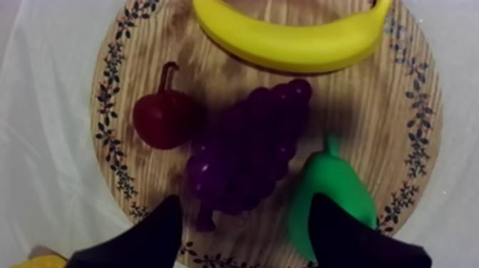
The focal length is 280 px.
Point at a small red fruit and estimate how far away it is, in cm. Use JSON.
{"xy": [165, 117], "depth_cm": 20.2}
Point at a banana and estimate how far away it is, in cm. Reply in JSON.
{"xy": [292, 40], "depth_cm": 19.0}
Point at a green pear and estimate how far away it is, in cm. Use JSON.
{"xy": [336, 179], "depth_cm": 19.0}
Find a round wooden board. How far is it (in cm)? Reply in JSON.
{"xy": [125, 178], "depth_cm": 26.2}
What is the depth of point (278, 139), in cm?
19.7
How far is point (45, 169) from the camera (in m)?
0.303
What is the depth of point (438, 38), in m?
0.188
